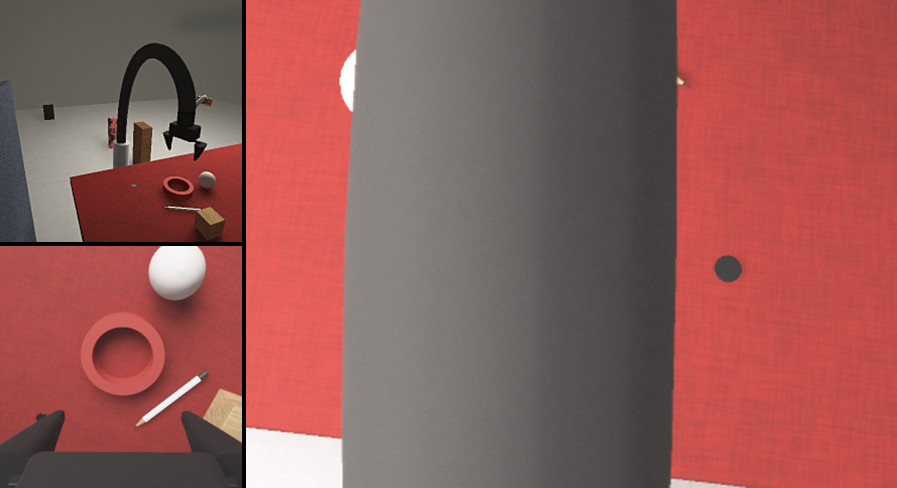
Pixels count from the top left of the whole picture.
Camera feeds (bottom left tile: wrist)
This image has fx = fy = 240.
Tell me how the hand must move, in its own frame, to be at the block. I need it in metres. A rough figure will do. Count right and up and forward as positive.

(0.14, -0.06, 0.09)

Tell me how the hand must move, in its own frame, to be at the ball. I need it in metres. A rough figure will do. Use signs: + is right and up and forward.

(0.05, 0.10, 0.09)

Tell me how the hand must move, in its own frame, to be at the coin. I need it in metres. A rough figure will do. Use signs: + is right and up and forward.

(-0.12, -0.10, 0.14)

